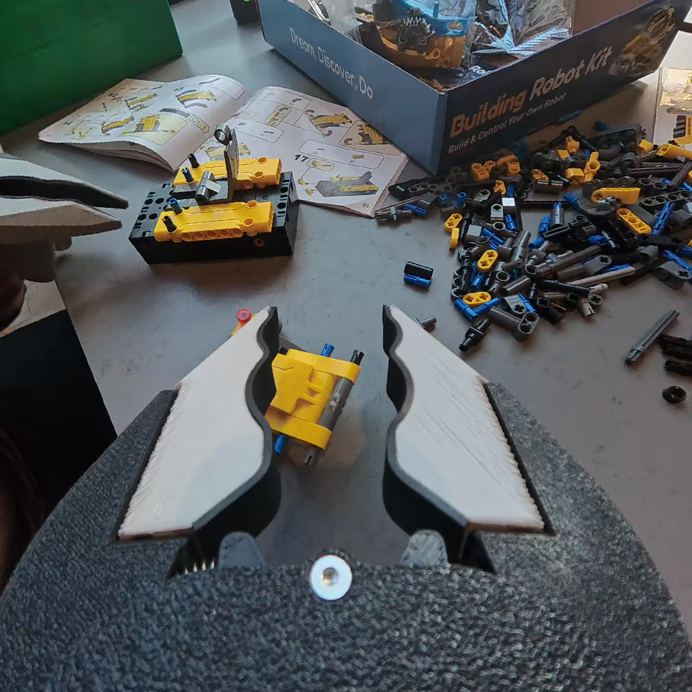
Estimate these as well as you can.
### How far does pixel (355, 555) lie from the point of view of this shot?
149 millimetres

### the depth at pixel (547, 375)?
185 millimetres

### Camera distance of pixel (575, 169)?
252 millimetres

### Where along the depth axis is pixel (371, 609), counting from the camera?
48 millimetres

